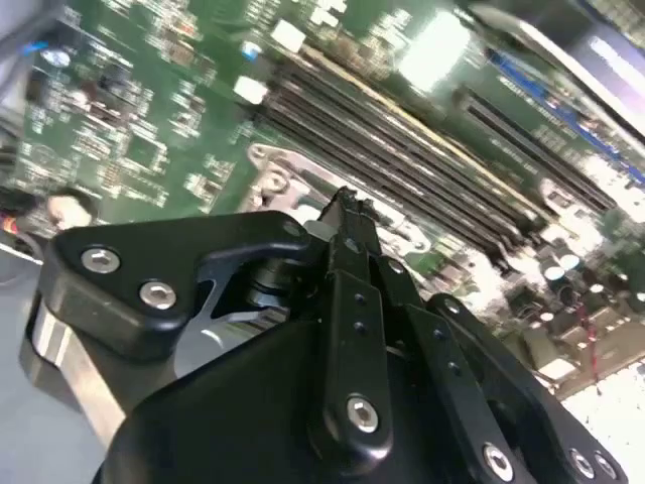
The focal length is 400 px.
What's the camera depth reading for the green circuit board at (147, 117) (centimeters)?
17.3 cm
